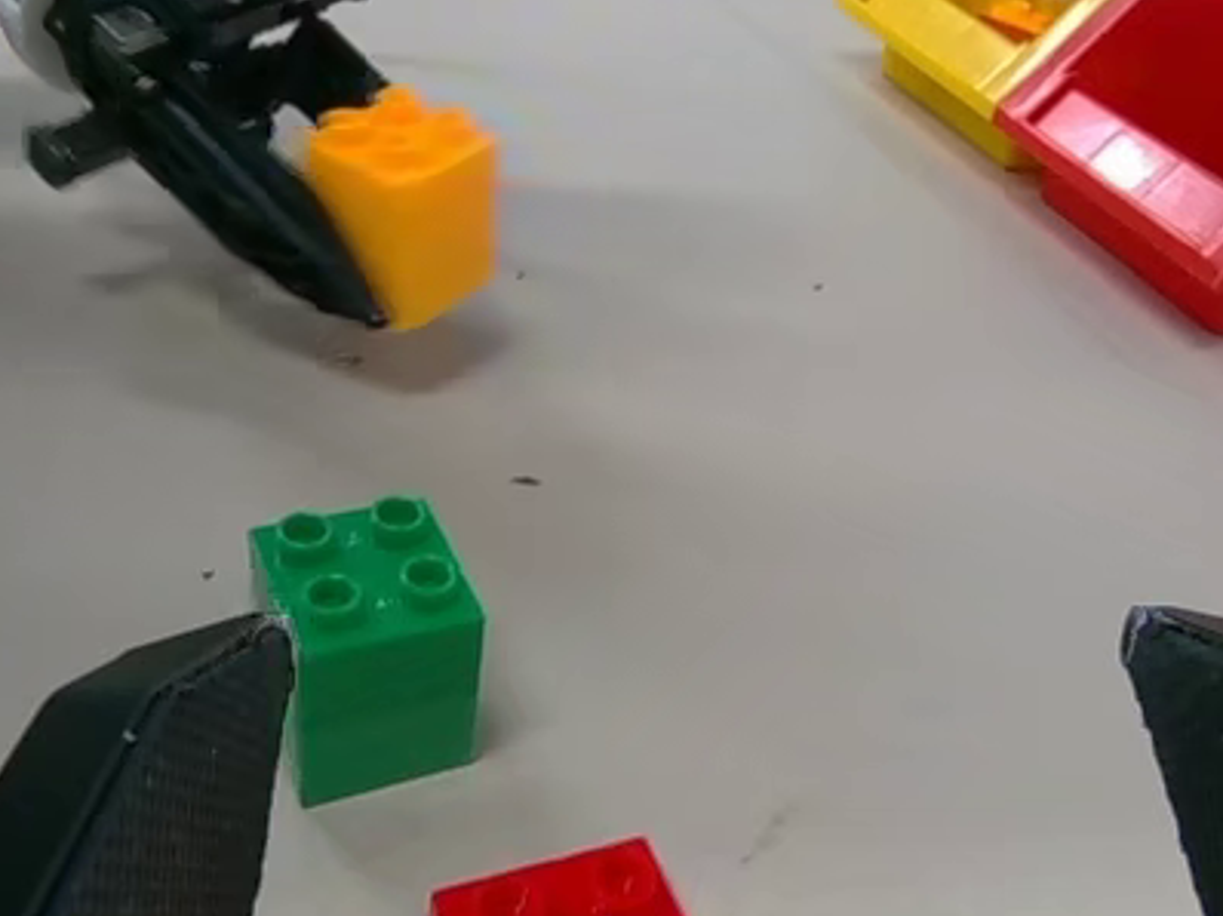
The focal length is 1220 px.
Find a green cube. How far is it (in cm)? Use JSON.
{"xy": [376, 597], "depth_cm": 19.0}
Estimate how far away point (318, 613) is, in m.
0.182
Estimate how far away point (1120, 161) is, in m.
0.393
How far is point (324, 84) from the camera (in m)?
0.298
